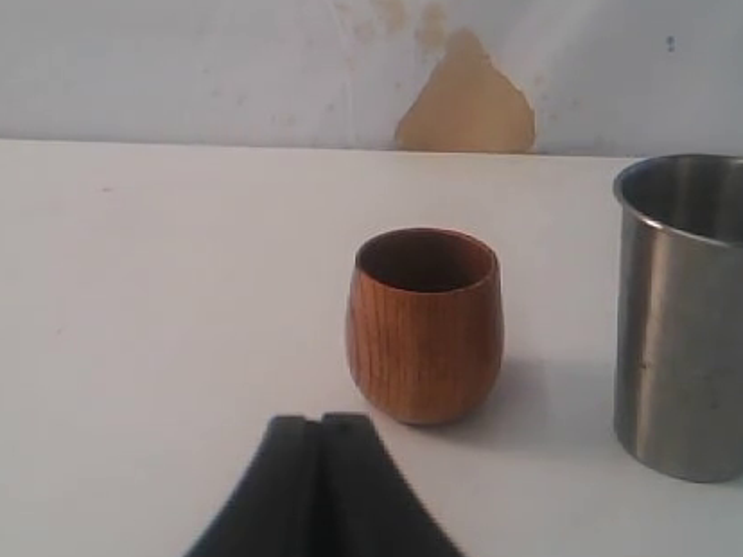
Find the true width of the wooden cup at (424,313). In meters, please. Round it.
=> 0.07 m
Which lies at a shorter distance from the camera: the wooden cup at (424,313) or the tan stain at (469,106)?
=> the wooden cup
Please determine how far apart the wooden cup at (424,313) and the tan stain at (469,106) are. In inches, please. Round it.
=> 13 in
